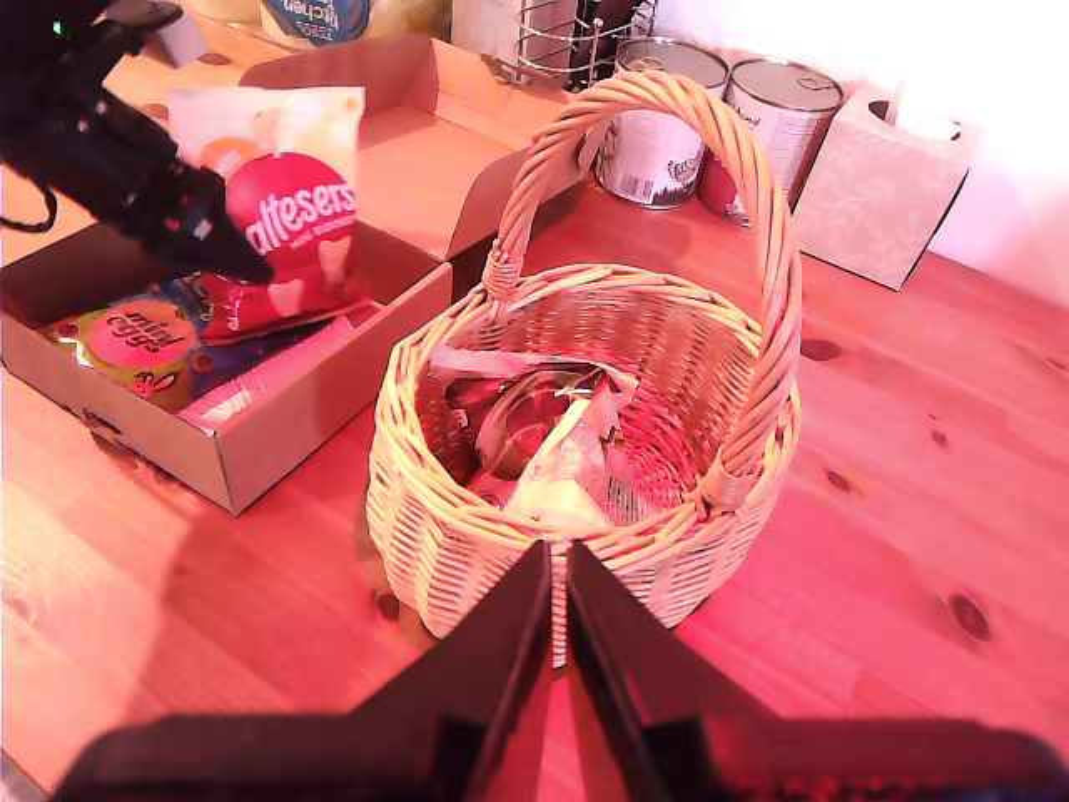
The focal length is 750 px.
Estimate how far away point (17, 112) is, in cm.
33.8
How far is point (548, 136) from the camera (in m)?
0.33
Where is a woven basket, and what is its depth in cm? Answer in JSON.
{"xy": [710, 418], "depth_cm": 46.8}
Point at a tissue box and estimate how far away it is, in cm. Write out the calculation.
Pixel: (881, 187)
Edges: (847, 270), (906, 130)
Size in pixels = sqrt((906 - 847)^2 + (270 - 130)^2) = 152 px
True size: about 12.3 cm
Depth = focal length * true size / size in pixels = 750 * 12.3 / 152 = 60.7 cm
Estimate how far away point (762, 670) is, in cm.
40.2
